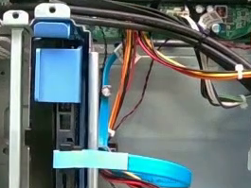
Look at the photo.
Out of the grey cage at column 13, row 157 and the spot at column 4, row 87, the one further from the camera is the spot at column 4, row 87.
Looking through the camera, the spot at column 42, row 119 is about 18 cm away.
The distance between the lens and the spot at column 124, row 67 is 27 cm.
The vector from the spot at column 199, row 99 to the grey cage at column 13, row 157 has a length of 21 cm.
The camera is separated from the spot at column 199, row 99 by 35 cm.
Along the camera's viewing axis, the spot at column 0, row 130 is 33 cm out.
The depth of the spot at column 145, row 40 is 27 cm.
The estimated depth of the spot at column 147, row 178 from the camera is 19 cm.
